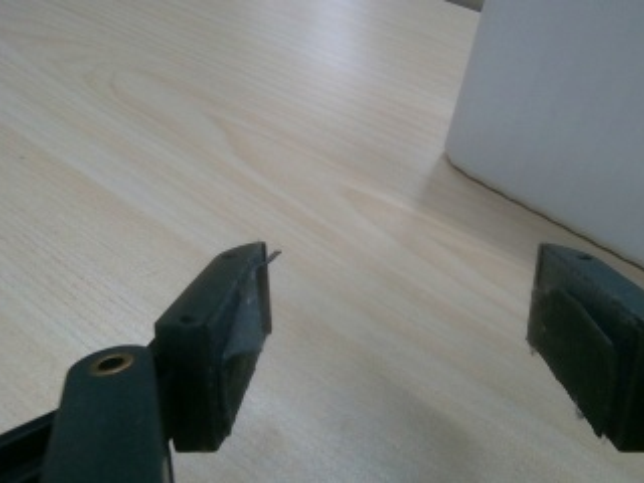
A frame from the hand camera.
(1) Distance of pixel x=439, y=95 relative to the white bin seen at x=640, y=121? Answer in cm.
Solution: 14.5cm
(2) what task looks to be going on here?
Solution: It's not clear; the gripper is open over the table with nothing between its fingers.
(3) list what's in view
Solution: wood-grain tabletop, pale grey-white box-like object, dark gripper fingers
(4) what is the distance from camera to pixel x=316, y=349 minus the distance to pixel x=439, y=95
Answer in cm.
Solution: -13.9cm
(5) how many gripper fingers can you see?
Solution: Two gripper fingers are visible.
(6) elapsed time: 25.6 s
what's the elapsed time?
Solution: 25.6 s
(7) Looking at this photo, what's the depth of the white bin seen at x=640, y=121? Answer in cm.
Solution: 14.6cm
